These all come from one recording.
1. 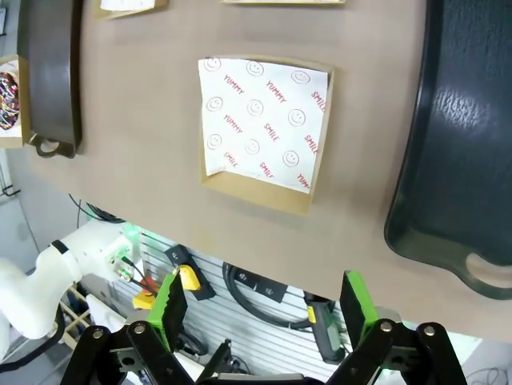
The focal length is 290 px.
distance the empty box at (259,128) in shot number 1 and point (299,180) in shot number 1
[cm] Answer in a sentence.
It's about 6.8 cm.

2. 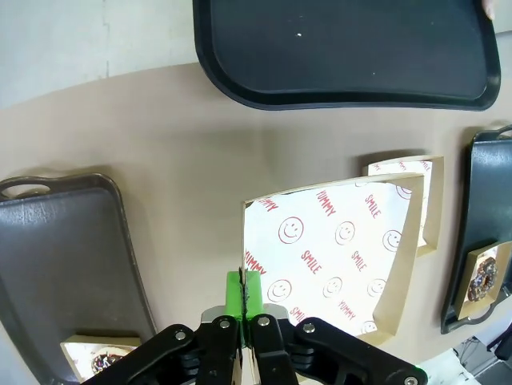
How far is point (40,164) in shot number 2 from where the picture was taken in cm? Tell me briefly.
29.3 cm, roughly.

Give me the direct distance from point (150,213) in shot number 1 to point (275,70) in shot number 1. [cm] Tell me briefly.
Around 29.0 cm.

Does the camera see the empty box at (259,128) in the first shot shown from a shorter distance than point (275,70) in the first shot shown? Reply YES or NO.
NO

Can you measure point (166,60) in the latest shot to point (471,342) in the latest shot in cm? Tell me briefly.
About 300.4 cm apart.

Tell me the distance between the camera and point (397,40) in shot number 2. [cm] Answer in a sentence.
It's about 23.0 cm away.

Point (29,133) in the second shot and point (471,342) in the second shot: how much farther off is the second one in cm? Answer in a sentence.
It's 157.3 cm deeper.

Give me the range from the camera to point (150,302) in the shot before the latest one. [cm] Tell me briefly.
Looks like 68.4 cm.

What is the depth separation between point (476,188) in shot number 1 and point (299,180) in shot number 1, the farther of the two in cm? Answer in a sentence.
I'd say 7.9 cm.

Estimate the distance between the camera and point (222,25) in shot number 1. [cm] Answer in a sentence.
The camera is 26.8 cm from point (222,25) in shot number 1.

